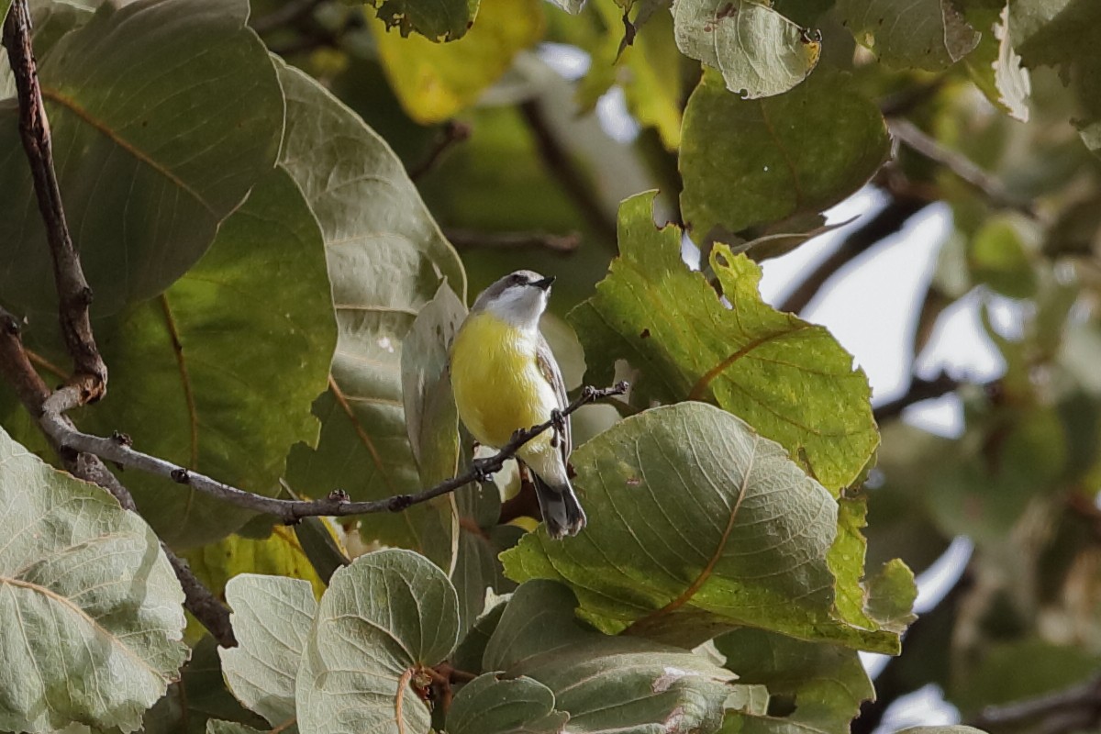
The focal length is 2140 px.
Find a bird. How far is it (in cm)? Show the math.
Pixel: (517, 388)
Endpoints: (489, 287), (560, 539)
Span in the image = √((560 - 489)² + (539 - 287)²) = 262 px
Real span ≈ 10.1 cm
Distance from the camera = focal length × real span / span in the image = 2140 × 10.1 / 262 = 82.5 cm
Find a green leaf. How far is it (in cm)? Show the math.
Pixel: (365, 303)
Endpoints: (316, 82), (382, 540)
Span in the image = √((382 - 316)² + (540 - 82)²) = 463 px
Real span ≈ 17.6 cm
Distance from the camera = focal length × real span / span in the image = 2140 × 17.6 / 463 = 81.3 cm
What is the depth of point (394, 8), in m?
0.717
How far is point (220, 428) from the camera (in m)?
0.777
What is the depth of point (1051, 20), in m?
0.746
